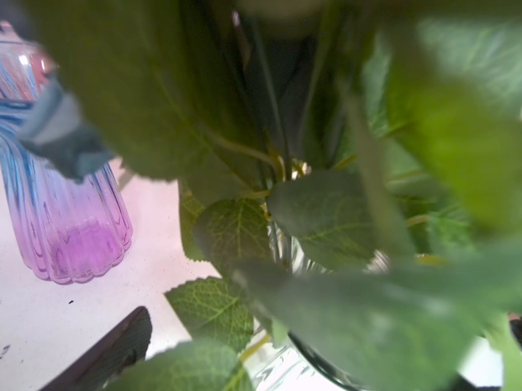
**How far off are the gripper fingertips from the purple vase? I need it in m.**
0.209 meters, roughly.

